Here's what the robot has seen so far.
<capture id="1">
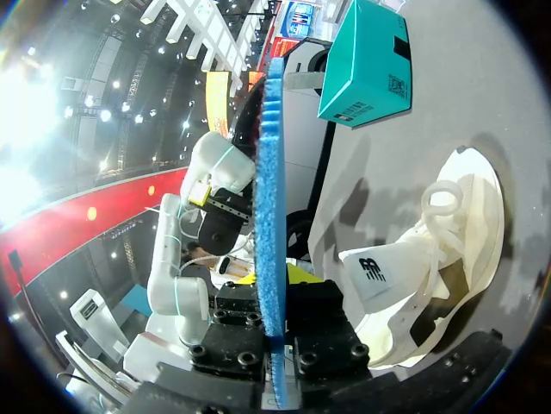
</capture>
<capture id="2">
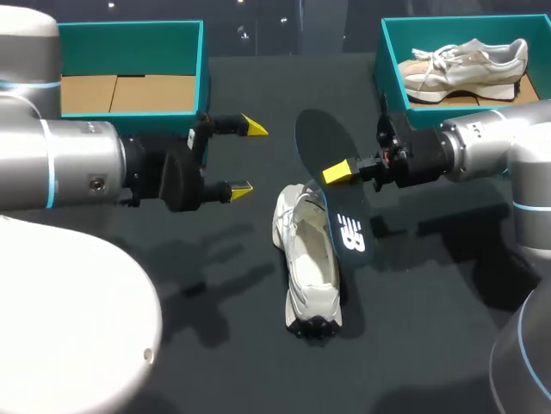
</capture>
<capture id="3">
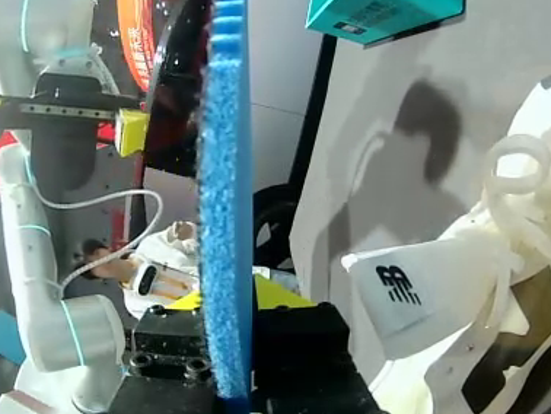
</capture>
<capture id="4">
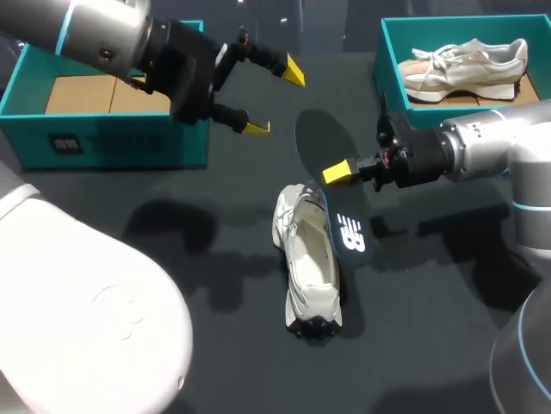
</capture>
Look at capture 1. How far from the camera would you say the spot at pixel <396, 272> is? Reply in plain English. Roughly 10.4 cm.
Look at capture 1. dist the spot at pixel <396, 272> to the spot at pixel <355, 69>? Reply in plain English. I get 32.8 cm.
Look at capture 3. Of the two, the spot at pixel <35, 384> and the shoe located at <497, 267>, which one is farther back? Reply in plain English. The spot at pixel <35, 384>.
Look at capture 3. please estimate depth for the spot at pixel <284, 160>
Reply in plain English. Roughly 264.9 cm from the viewpoint.
